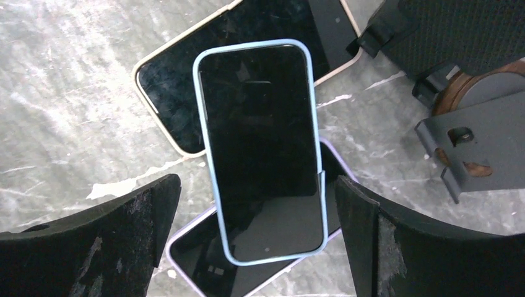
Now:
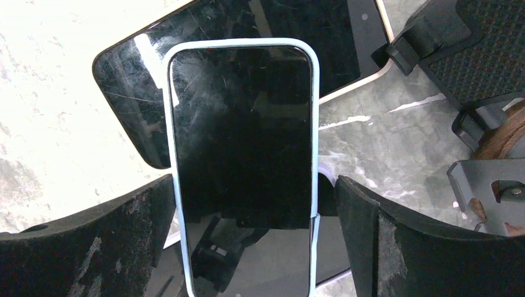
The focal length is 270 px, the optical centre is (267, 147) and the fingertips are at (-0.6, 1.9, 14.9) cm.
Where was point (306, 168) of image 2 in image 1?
[309, 135]
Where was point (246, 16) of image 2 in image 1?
[251, 28]
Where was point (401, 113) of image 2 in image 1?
[374, 89]
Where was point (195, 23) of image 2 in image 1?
[214, 36]
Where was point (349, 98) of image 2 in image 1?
[334, 82]
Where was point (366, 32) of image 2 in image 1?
[340, 31]
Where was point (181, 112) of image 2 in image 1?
[210, 103]
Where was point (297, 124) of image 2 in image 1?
[300, 102]
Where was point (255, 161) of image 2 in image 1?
[271, 134]
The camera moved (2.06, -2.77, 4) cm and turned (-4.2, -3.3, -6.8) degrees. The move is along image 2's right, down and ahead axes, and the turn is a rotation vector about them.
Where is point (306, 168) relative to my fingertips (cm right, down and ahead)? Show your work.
Match in image 1: (309, 135)
Lens distortion: small
Corrected for the turn = (309, 135) rotated by (4.2, 3.3, 6.8) degrees = (328, 121)
Shift in y = 121 - 168 = -47 px
Pixels from centre = 121 - 147 = -26 px
Depth = (focal length * move down - pixels from centre * move ahead) / shift = (270 * (-2.77) - (-26) * 4) / (-47) = (-747.9 - (-104)) / (-47) = -643.9 / (-47) = 13.7 cm
Right of the camera = (x - centre x) * depth / focal length = (306 - 267) * 13.7 / 270 = 2.0 cm
Down from the camera = (y - centre y) * depth / focal length = (168 - 147) * 13.7 / 270 = 1.1 cm
From the fingertips = (right, down, depth) - fingertips = (2.0, 1.1, 13.7) - (-0.6, 1.9, 14.9) = (2.6, -0.8, -1.2) cm
Between the fingers? maybe
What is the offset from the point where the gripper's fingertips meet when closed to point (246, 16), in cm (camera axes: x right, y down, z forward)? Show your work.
Match in image 1: (251, 28)
Lens distortion: small
Corrected for the turn = (251, 28) rotated by (4.2, 3.3, 6.8) degrees = (282, 3)
Shift in x = 282 - 246 = 36 px
Pixels from centre = 282 - 267 = 15 px
Depth = (focal length * move right - pixels from centre * move ahead) / shift = (270 * 2.06 - 15 * 4) / 36 = (556.2 - 60) / 36 = 496.2 / 36 = 13.8 cm
Right of the camera = (x - centre x) * depth / focal length = (246 - 267) * 13.8 / 270 = -1.1 cm
Down from the camera = (y - centre y) * depth / focal length = (16 - 147) * 13.8 / 270 = -6.7 cm
From the fingertips = (right, down, depth) - fingertips = (-1.1, -6.7, 13.8) - (-0.6, 1.9, 14.9) = (-0.5, -8.6, -1.1) cm
Between the fingers? no
